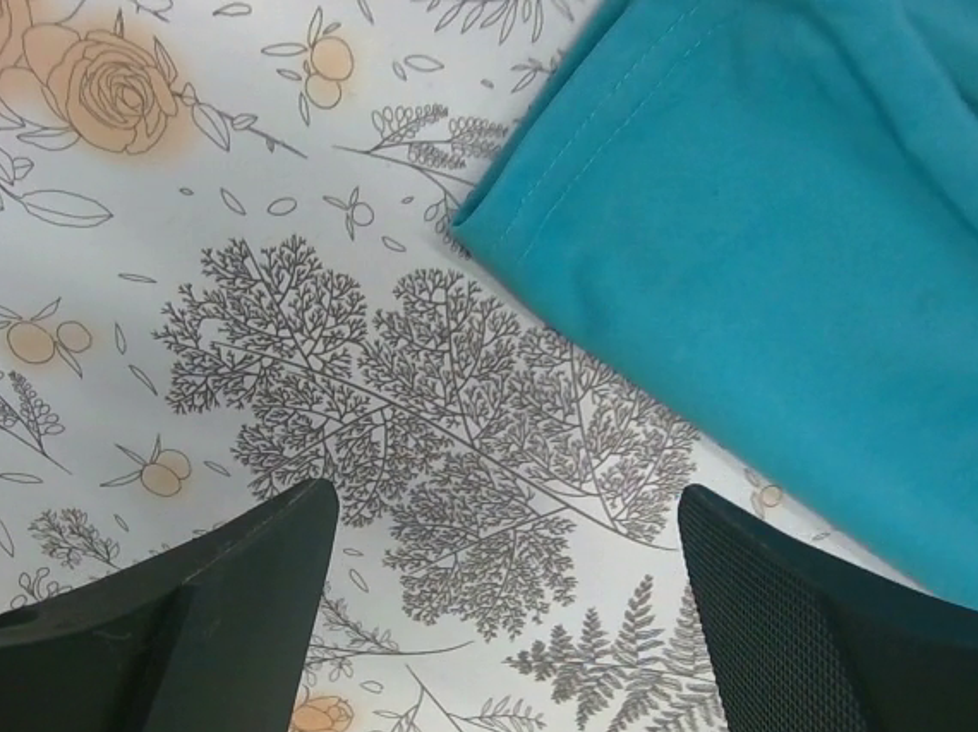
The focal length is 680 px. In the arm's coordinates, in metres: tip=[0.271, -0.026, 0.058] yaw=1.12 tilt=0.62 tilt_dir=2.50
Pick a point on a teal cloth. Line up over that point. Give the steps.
Teal cloth: at (790, 210)
Going straight down, the gripper lands at: (481, 436)
Offset right in the image ≈ 0.084 m
Offset up in the image ≈ 0.064 m
Image right, in the arm's axes = (cos(yaw), sin(yaw)) = (cos(1.12), sin(1.12)) = (0.436, 0.900)
Image up, in the arm's axes = (-sin(yaw), cos(yaw)) = (-0.900, 0.436)
Move = offset right × image right + offset up × image up = 0.084 × (0.436, 0.900) + 0.064 × (-0.900, 0.436) = (-0.021, 0.104) m
Target = tip + move = (0.271, -0.026) + (-0.021, 0.104) = (0.250, 0.078) m
Distance to move = √((-0.021)² + 0.104²) = 0.106 m
Lined up already (within 0.02 m)? 0.106 ≥ 0.02, so no
